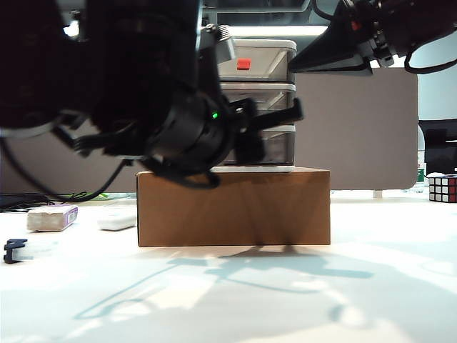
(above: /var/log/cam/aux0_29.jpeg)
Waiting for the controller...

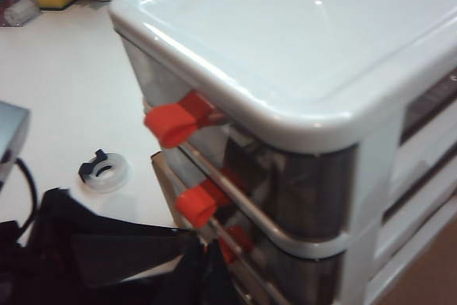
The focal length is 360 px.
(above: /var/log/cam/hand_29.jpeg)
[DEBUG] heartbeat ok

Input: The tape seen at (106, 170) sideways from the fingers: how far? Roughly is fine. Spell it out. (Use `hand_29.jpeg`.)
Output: left sixteen centimetres
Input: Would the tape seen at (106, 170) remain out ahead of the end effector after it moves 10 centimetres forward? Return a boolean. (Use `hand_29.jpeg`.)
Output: true
